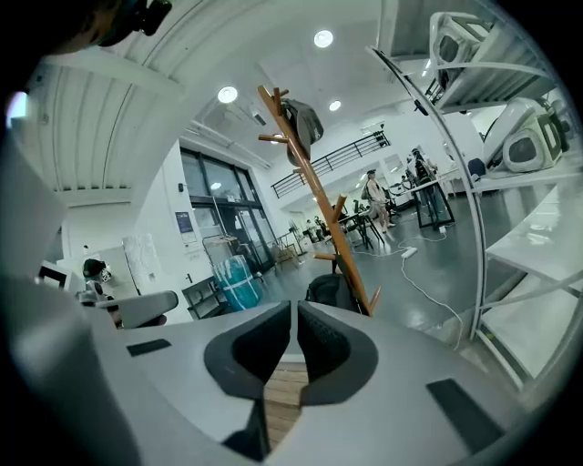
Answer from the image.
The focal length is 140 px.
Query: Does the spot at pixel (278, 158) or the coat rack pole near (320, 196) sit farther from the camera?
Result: The spot at pixel (278, 158) is the more distant one.
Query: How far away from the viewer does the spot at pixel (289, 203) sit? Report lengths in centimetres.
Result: It's 625.7 centimetres away.
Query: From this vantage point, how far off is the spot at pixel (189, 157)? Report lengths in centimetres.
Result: I'd say 318.4 centimetres.
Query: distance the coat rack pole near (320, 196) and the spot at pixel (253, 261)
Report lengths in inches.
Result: I'd say 159.6 inches.
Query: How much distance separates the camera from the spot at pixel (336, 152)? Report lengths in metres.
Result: I'd say 5.357 metres.
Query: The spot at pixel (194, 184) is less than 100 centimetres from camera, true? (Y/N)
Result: N
